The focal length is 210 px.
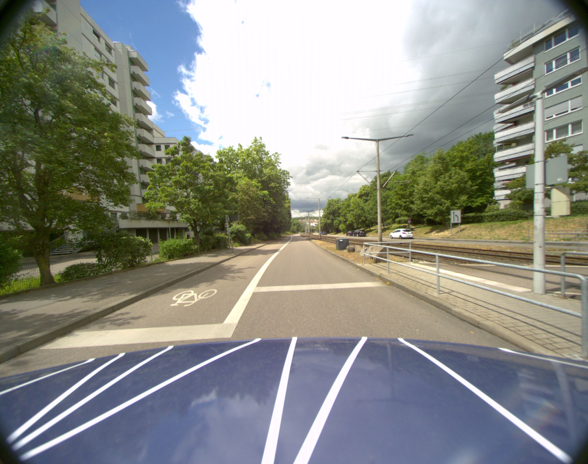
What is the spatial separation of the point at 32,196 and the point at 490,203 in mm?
50440

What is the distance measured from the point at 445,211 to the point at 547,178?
2752cm

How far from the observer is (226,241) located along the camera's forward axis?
64.5 feet

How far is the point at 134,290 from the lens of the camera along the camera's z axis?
20.0ft

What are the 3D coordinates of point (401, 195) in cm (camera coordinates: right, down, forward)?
(1991, -732, 3866)

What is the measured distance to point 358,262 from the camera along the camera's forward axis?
32.0 feet

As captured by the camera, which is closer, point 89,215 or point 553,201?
point 553,201

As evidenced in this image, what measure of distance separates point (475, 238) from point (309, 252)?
60.2ft

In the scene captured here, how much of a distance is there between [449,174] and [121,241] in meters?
35.2

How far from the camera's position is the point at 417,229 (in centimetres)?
3459

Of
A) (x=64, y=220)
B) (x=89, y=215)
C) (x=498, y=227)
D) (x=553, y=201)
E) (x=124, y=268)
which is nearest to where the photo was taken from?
(x=553, y=201)

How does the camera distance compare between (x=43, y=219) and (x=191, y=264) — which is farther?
(x=191, y=264)

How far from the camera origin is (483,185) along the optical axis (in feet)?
109

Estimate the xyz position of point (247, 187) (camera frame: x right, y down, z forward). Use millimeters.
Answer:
(-6674, -6623, 29088)

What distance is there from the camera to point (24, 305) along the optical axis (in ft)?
16.4

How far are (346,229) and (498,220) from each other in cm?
4669

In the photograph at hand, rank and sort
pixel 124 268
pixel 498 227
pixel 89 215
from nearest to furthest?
pixel 89 215
pixel 124 268
pixel 498 227

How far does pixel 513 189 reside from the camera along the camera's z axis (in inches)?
990

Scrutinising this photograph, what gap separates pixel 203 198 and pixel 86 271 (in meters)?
8.19

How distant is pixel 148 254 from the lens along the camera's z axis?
33.9 feet

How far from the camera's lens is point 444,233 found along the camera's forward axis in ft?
88.7

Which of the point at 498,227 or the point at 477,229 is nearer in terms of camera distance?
the point at 498,227

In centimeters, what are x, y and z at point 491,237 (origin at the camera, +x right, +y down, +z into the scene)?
(1924, 31, 2022)
